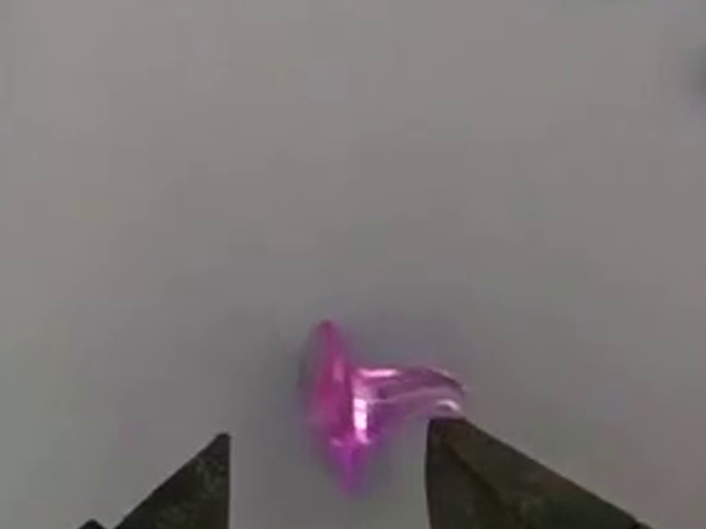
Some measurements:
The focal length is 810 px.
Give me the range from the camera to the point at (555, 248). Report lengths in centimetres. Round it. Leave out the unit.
12
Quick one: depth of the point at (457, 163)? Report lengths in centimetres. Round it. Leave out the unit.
12
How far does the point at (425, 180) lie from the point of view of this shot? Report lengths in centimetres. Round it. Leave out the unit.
12
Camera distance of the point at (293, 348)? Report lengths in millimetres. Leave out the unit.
114
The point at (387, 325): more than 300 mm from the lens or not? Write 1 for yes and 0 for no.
0
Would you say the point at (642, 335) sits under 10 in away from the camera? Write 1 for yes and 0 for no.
1
